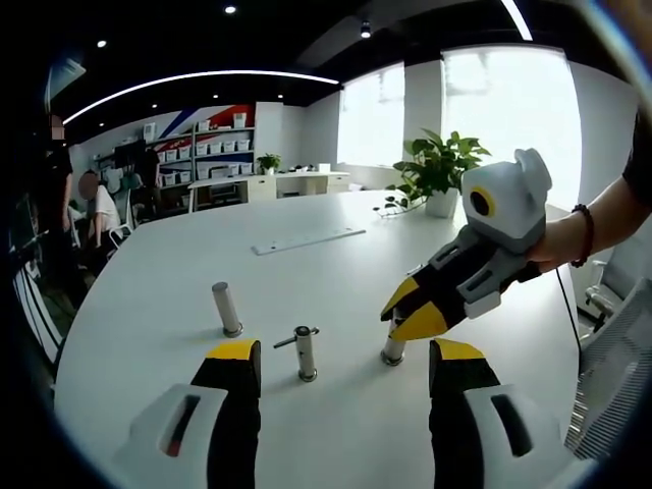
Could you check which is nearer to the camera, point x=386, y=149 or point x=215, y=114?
Point x=386, y=149
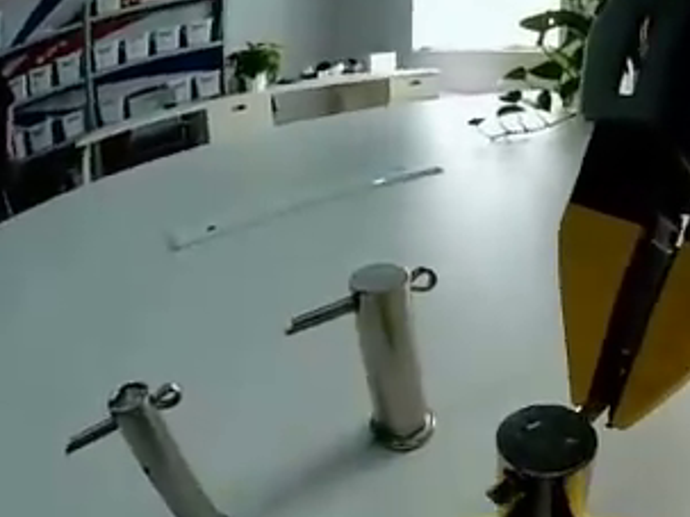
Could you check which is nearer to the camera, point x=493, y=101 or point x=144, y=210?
Point x=144, y=210
